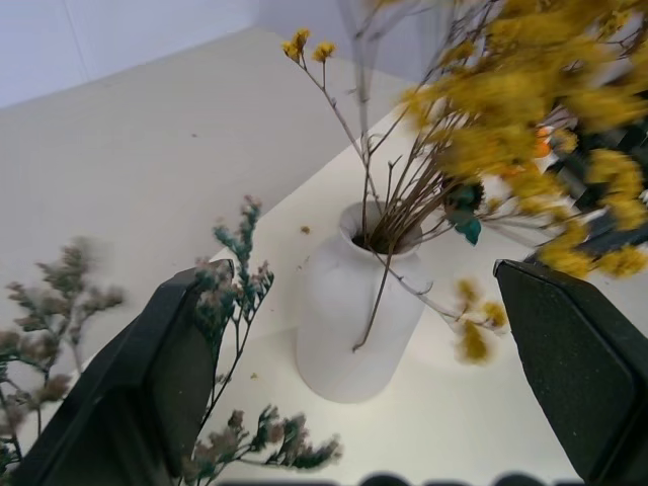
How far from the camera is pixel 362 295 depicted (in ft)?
0.714

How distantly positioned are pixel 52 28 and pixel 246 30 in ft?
1.333

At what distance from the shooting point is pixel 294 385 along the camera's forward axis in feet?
0.935

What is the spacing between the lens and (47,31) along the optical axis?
0.517m

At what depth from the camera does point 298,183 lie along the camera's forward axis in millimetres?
459

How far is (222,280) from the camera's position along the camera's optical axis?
9.1cm

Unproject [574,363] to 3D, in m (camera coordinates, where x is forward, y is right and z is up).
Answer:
(0.073, 0.046, -0.022)

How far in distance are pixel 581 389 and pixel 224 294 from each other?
7.3 centimetres

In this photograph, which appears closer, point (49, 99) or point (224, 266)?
point (224, 266)

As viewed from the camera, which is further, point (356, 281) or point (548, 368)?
point (356, 281)

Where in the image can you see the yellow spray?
(527, 91)

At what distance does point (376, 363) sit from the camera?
0.830 feet

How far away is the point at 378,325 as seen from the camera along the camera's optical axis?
0.227m

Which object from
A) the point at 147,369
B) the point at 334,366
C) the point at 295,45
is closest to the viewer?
the point at 147,369

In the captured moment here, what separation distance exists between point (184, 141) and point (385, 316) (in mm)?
398

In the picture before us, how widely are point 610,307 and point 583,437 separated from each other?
24 millimetres

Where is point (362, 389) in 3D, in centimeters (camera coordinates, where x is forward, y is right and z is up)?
(27.2, 2.5, -9.9)

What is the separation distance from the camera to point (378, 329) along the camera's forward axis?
228mm
